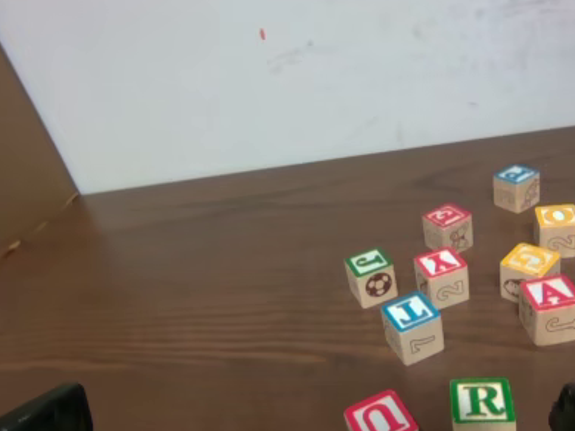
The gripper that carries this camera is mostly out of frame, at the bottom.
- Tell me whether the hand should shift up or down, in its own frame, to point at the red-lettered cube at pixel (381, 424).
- down
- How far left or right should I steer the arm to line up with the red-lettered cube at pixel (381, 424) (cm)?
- right 3.3 centimeters
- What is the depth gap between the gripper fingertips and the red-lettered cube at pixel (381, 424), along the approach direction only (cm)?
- approx. 10.7 centimeters
